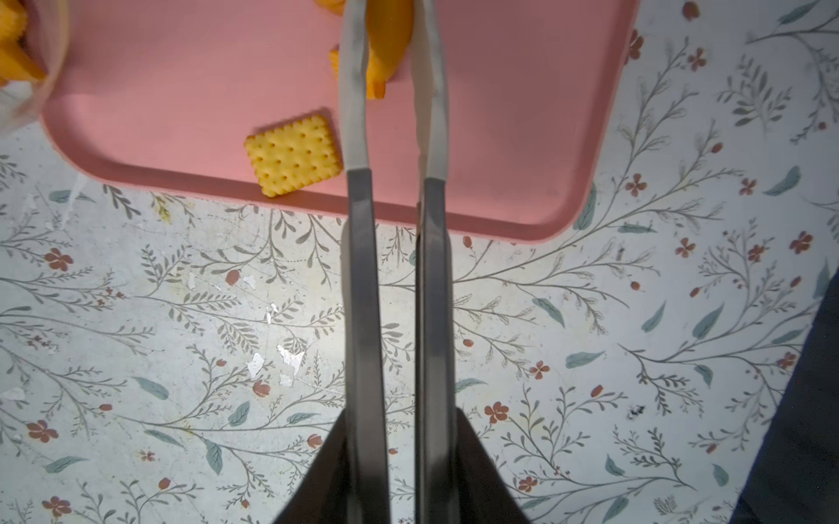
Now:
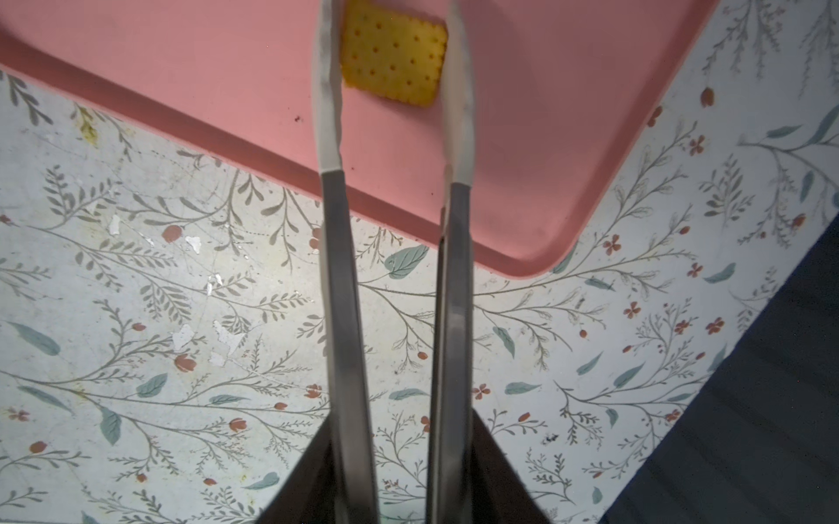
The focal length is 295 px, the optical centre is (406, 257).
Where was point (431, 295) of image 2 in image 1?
[462, 280]
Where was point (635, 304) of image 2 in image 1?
[686, 241]
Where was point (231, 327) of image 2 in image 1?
[292, 348]
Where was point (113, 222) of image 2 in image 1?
[190, 279]
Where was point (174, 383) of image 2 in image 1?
[255, 408]
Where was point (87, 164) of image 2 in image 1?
[166, 238]
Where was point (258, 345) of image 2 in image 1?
[317, 360]
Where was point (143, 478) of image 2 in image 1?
[246, 504]
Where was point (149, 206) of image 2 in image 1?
[212, 259]
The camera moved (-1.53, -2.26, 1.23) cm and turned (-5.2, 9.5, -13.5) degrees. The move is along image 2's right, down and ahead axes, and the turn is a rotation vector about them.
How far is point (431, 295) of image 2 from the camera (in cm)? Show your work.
Match in image 1: (462, 280)
Lens distortion: small
Without the rotation = (462, 280) rotated by (5.2, -9.5, 13.5) degrees = (409, 260)
Disparity in y = 260 - 295 = -35 px
Pixels from centre = 260 - 257 = 3 px
Depth = (focal length · move down - pixels from centre · move ahead) / disparity = (295 · (-2.26) - 3 · 1.23) / (-35) = (-666.7 - 3.69) / (-35) = -670.39 / (-35) = 19.2 cm
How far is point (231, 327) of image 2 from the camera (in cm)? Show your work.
Match in image 1: (292, 348)
Lens distortion: small
Without the rotation = (292, 348) rotated by (5.2, -9.5, 13.5) degrees = (218, 289)
Disparity in y = 289 - 327 = -38 px
Pixels from centre = 289 - 257 = 32 px
Depth = (focal length · move down - pixels from centre · move ahead) / disparity = (295 · (-2.26) - 32 · 1.23) / (-38) = (-666.7 - 39.36) / (-38) = -706.06 / (-38) = 18.6 cm
